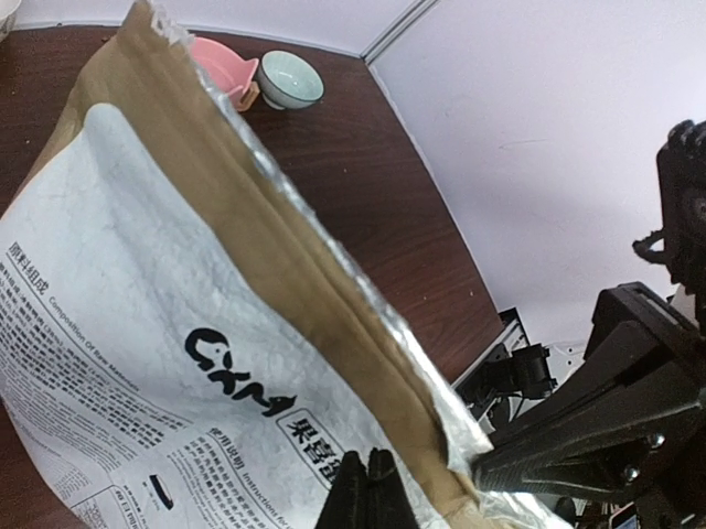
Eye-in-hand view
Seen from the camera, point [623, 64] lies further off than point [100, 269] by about 398 millimetres.
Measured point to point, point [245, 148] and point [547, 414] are 118 millimetres apart.
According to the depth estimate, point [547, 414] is 105 millimetres from the camera.
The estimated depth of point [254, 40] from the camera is 562 millimetres.
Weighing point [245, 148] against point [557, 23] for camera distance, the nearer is point [245, 148].
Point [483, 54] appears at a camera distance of 665 millimetres.
